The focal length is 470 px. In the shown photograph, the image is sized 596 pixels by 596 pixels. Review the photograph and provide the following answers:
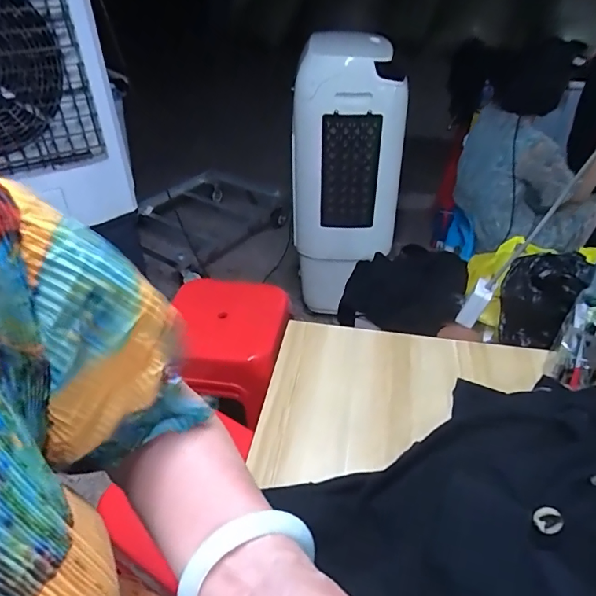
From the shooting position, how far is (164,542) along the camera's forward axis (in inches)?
10.15

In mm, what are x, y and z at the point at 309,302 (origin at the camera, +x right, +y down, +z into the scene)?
(44, 17, 1803)

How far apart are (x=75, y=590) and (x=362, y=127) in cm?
137.6

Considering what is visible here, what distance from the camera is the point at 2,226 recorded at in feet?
0.62

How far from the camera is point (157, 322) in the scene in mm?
239

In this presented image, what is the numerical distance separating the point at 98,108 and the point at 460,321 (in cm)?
125.3

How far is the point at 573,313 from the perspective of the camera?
690mm

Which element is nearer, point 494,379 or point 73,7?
point 494,379

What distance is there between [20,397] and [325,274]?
1521 mm

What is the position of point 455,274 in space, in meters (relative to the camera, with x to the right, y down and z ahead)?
(0.407, -0.062, 1.207)

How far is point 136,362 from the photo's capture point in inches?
9.44

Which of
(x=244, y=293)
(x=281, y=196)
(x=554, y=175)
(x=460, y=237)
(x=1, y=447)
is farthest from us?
(x=281, y=196)

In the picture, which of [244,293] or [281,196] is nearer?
[244,293]

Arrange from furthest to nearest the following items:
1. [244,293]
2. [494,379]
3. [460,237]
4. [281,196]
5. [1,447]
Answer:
[281,196], [460,237], [244,293], [494,379], [1,447]

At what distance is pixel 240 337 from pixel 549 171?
1.10 m

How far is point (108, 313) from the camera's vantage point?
0.720 feet

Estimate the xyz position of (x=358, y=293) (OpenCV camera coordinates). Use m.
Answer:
(0.164, -0.012, 1.257)

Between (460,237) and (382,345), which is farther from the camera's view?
(460,237)

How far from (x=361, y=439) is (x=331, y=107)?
108.2 cm

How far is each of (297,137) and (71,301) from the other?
4.694 feet

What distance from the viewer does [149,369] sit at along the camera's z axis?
24.7cm

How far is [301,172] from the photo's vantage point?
5.221 feet

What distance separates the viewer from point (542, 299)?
2.670 ft
